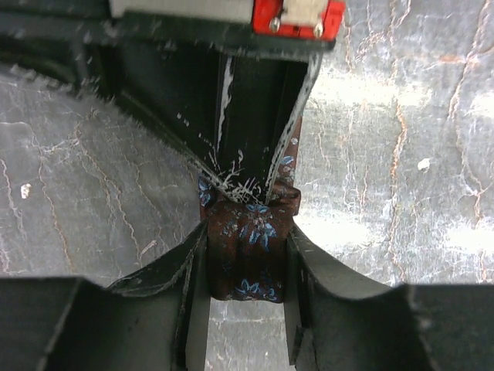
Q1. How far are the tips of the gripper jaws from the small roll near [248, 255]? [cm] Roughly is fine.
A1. Distance from the fingertips to the small roll near [248, 255]: 3 cm.

